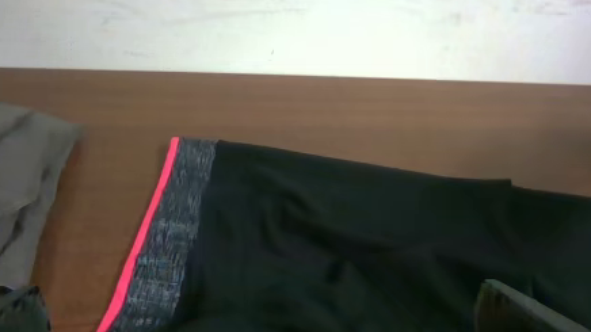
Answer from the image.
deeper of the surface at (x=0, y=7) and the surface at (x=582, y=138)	the surface at (x=582, y=138)
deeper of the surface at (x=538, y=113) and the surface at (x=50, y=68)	the surface at (x=538, y=113)
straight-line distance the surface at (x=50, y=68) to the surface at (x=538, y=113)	0.673 m
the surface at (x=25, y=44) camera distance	0.534 m
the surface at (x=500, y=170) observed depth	0.497 m
